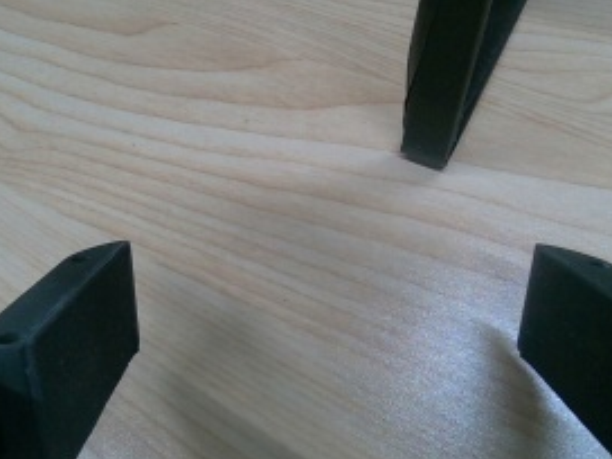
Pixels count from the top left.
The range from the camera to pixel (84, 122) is 18.8 cm.
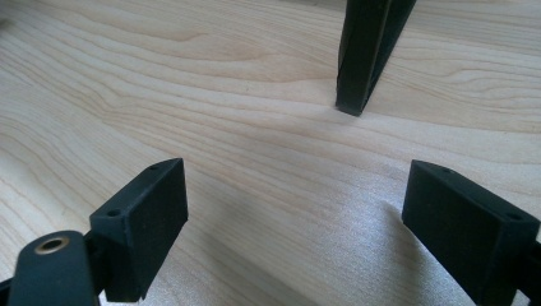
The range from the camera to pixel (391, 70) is 17.9 cm.
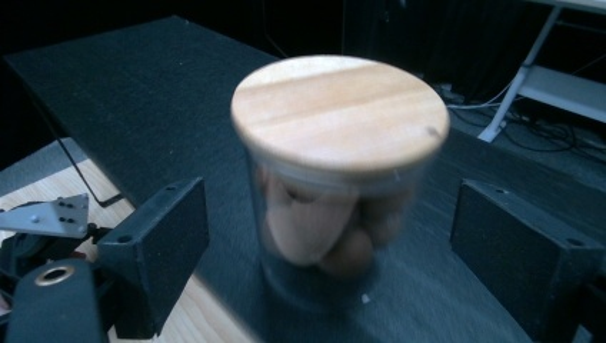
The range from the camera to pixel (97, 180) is 49.6 cm.
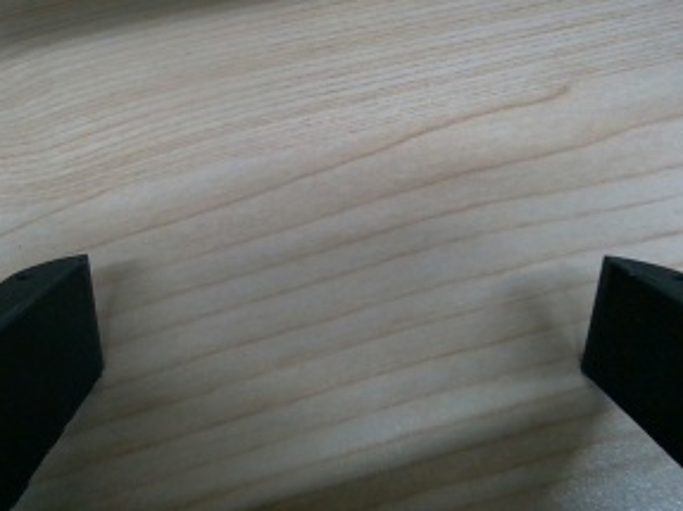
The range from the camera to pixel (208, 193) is 12.7 cm.
